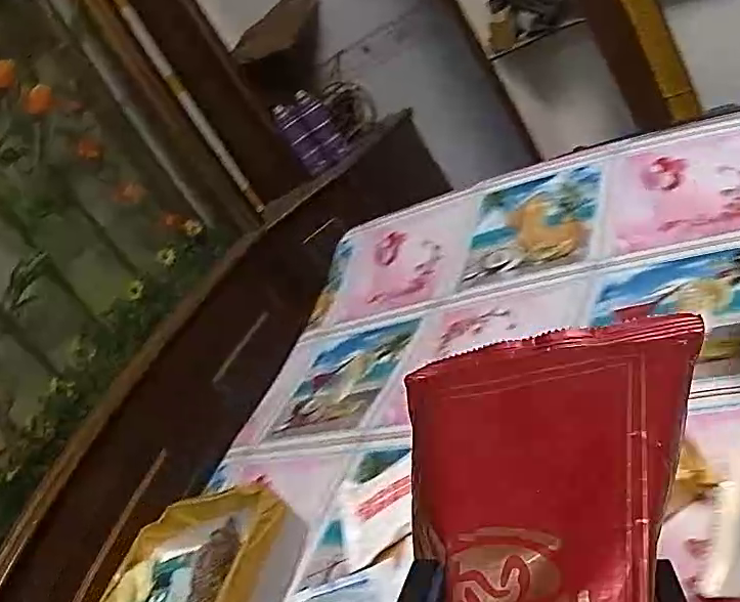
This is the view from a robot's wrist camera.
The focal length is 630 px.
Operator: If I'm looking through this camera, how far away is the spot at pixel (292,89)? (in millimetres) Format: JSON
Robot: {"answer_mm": 1725}
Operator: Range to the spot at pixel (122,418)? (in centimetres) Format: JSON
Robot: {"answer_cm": 115.5}
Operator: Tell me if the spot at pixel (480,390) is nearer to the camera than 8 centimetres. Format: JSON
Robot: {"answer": false}
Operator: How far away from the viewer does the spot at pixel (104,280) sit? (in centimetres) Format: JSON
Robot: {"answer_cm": 130.6}
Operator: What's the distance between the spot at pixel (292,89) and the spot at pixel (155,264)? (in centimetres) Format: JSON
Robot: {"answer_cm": 65.7}
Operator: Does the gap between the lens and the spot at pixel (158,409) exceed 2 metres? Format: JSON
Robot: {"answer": false}
